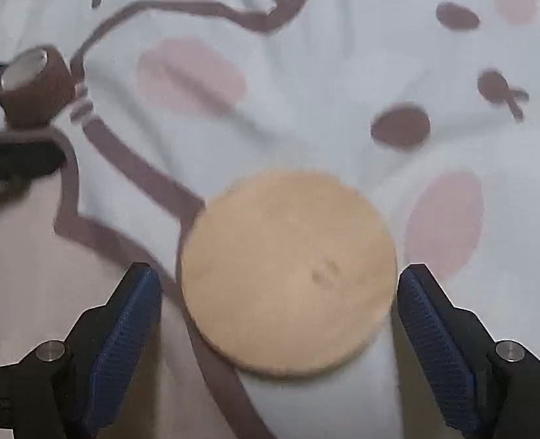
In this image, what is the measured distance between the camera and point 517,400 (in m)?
0.062

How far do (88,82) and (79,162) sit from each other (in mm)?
48

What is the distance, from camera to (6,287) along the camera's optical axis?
138mm

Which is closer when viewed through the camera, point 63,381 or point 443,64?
point 63,381

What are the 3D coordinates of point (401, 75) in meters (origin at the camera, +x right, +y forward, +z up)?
(0.058, 0.165, 0.062)

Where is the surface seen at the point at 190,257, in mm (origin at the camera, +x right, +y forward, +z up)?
(-25, 127, -12)

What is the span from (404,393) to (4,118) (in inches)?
8.56

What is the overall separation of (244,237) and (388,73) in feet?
0.328

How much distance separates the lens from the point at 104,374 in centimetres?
7.8

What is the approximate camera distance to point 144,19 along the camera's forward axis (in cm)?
19.5

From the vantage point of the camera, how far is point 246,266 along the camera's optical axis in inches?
4.86

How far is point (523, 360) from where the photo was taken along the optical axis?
72 mm

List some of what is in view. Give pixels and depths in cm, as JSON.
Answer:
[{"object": "wooden disc", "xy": [289, 271], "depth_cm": 12.2}]

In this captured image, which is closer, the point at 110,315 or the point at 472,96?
the point at 110,315

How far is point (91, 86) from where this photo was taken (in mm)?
179

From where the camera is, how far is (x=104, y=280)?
0.138m

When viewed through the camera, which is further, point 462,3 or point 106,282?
point 462,3

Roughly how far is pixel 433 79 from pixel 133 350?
158 millimetres
